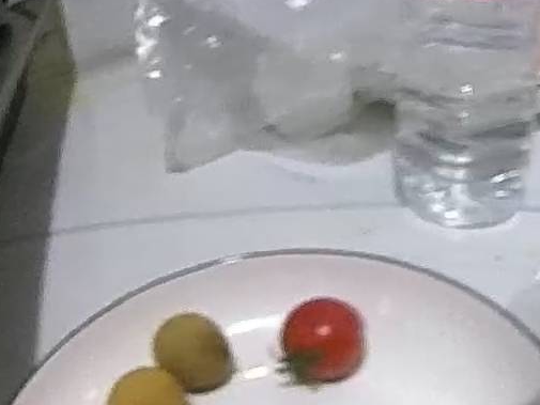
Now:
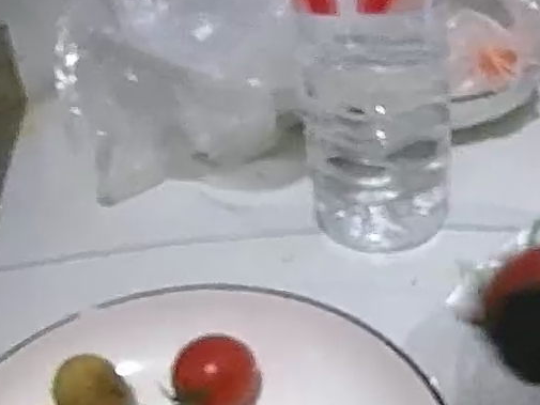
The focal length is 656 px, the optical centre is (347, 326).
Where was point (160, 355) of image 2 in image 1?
[267, 316]
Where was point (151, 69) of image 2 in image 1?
[235, 38]
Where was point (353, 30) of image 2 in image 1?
[448, 11]
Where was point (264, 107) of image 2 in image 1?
[341, 83]
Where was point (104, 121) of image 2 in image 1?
[182, 86]
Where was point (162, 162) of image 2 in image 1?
[234, 132]
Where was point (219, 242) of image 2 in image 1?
[300, 211]
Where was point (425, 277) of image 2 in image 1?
[508, 254]
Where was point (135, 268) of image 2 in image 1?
[214, 234]
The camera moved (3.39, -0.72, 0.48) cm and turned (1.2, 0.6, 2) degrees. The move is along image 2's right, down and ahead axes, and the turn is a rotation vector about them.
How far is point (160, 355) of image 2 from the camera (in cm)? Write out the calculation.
Same point in image 1: (267, 316)
Lens distortion: small
Corrected for the turn = (267, 316) rotated by (-1.2, -0.6, -2) degrees = (260, 333)
Shift in x = 260 − 160 = 100 px
Pixels from centre = 260 − 347 = -87 px
Depth = (focal length × move right − pixels from centre × move ahead) / shift = (656 × 3.39 − (-87) × 0.48) / 100 = (2223.84 − (-41.76)) / 100 = 2265.6 / 100 = 22.7 cm
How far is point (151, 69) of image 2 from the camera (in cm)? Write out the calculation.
Same point in image 1: (235, 38)
Lens distortion: too large to triangulate
Estimated depth ≈ 29.5 cm
